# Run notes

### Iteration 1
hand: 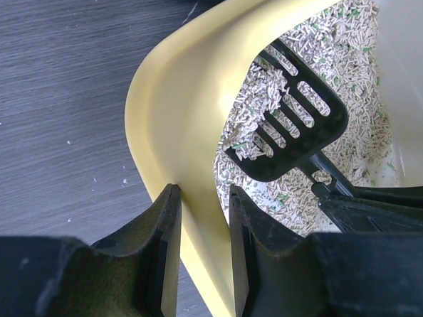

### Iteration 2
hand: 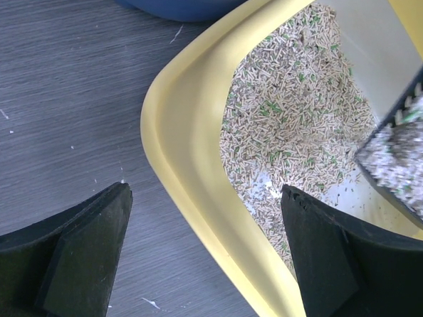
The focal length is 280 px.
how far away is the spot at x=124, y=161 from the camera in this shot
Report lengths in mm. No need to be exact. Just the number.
289
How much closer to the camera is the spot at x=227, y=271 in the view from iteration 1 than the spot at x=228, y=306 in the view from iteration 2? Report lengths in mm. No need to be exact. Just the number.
184
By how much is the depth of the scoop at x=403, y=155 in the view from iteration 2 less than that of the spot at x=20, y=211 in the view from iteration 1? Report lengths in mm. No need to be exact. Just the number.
69
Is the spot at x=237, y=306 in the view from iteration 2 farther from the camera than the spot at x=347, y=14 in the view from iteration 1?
yes
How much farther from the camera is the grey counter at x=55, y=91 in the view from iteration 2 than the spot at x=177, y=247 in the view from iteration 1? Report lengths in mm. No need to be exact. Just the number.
161
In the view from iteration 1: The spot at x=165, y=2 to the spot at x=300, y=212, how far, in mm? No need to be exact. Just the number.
244
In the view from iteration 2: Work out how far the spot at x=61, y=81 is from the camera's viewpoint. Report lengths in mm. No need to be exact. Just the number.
271
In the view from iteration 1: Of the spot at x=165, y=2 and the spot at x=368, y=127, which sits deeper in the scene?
spot at x=368, y=127
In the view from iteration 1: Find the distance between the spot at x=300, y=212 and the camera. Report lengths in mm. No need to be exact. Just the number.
296
